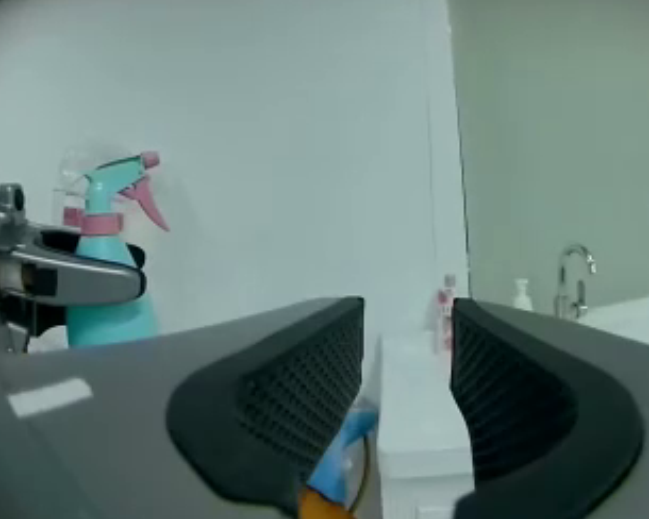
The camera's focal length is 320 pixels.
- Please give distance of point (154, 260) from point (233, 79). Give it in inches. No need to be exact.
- 26 inches
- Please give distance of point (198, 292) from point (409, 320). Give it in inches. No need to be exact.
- 26 inches
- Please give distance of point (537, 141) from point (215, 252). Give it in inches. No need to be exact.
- 46 inches
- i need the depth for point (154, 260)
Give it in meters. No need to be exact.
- 1.11 meters
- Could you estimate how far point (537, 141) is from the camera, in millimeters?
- 930 millimeters
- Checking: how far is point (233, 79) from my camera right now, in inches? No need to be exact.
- 40 inches
